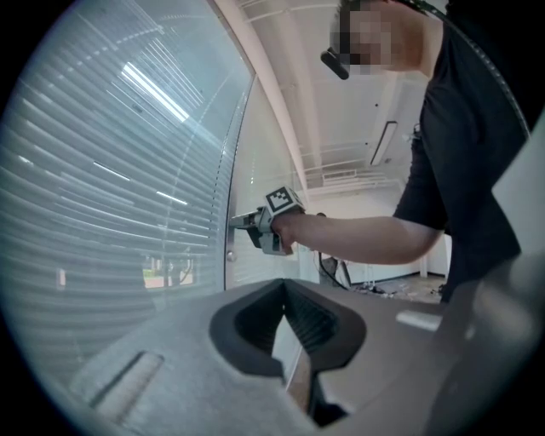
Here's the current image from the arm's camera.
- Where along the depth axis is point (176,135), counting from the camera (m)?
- 0.233 meters.
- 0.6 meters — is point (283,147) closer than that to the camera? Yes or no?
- No.
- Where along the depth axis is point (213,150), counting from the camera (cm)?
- 33.5 centimeters.
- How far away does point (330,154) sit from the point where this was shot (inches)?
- 109.7 inches.
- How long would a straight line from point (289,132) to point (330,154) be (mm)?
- 1621 millimeters.
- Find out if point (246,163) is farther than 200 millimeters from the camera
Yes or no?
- Yes.
